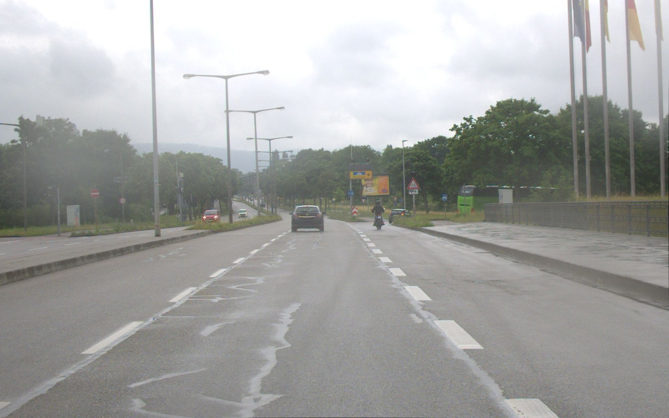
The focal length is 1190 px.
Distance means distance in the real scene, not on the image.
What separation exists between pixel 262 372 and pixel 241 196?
224 ft

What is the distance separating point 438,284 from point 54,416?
12.9m

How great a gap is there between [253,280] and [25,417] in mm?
13569

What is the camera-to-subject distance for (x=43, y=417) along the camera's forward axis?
791cm

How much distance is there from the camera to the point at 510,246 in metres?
33.3

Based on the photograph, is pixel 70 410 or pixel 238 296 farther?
pixel 238 296

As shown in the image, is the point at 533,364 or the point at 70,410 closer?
the point at 70,410

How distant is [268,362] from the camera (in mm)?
10641

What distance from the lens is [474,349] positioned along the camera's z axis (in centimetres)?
1165

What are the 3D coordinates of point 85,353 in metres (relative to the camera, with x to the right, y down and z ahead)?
(-2.34, 1.40, 11.33)

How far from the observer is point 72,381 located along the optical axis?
31.3 feet

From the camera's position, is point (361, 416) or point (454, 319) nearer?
point (361, 416)

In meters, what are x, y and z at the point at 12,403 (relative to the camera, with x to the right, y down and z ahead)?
(-2.28, 1.40, 8.50)

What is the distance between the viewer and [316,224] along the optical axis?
62536 mm

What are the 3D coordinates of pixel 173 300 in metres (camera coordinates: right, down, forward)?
(-2.29, 1.37, 17.18)

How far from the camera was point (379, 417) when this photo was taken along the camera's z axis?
798cm

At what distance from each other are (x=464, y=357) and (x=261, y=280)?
11025mm

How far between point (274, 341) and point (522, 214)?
1952 inches

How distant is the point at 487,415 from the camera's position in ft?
26.0

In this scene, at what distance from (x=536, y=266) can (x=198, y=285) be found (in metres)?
8.54

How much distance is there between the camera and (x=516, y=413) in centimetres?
795

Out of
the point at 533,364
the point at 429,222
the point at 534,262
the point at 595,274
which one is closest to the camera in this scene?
the point at 533,364

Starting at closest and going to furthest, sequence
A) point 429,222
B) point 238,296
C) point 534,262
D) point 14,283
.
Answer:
point 238,296 < point 14,283 < point 534,262 < point 429,222
